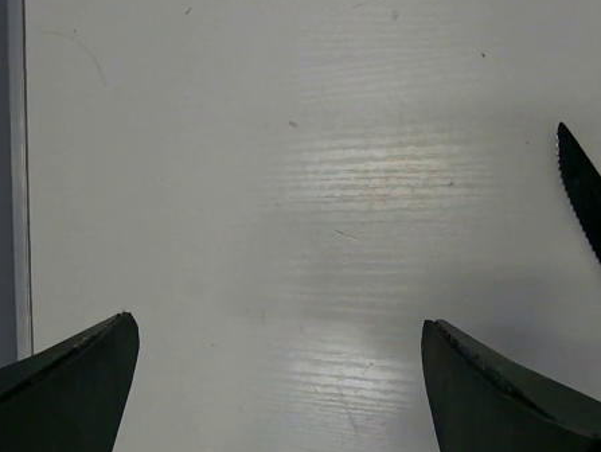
- what's the gap in depth from pixel (465, 302) to pixel (172, 433)
- approx. 35 mm
- Pixel (437, 210) to pixel (172, 433), how far?
- approx. 174 mm
- Does pixel (518, 145) fall at a range of less than 100 mm from the camera? True or false?
- false
- Tell me how far into the scene pixel (437, 210) sits, measured from the camera.
- approx. 234 mm
- Please report the distance between the lens and pixel (28, 203).
- approx. 293 mm
